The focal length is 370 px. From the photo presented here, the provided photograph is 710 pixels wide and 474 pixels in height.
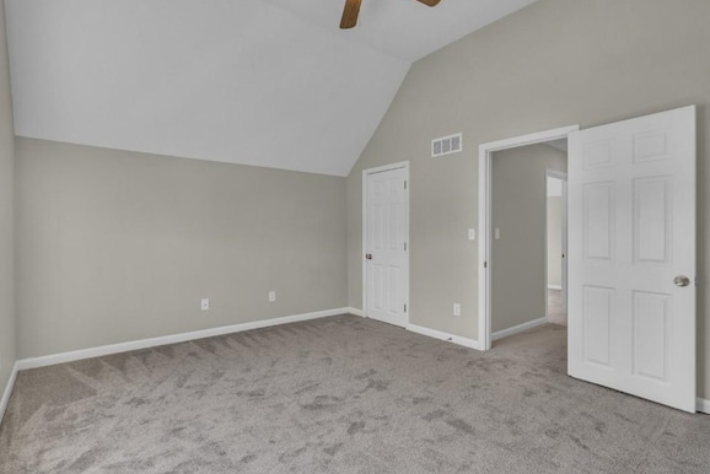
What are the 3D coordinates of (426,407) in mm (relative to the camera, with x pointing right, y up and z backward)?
(494, -1171, -2554)

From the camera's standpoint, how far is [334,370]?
3.23 m

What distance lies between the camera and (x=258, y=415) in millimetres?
2437

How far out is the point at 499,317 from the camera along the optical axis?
424cm

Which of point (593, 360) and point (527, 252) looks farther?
point (527, 252)

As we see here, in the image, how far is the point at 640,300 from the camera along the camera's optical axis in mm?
2683

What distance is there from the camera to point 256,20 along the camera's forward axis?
10.8 feet

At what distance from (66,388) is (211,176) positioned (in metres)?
2.43

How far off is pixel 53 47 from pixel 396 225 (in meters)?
3.67

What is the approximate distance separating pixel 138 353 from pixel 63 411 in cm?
118

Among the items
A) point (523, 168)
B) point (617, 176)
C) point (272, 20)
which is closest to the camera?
point (617, 176)

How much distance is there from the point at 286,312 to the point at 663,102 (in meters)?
4.30

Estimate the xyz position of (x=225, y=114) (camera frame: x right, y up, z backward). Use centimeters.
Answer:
(-138, 131, -395)

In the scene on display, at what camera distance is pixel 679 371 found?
249 cm

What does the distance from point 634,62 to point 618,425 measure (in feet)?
8.37

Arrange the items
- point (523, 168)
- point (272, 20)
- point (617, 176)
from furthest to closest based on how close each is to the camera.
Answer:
point (523, 168) → point (272, 20) → point (617, 176)

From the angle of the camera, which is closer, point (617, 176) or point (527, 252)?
point (617, 176)

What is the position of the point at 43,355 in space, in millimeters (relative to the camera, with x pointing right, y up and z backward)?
(-2810, -1069, -3325)

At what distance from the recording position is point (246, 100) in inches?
154

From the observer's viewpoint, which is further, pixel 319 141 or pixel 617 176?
pixel 319 141

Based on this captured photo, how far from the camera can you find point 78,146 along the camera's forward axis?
3.49 metres

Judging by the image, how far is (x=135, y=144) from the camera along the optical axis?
3.75 m

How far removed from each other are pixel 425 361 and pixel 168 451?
219 centimetres
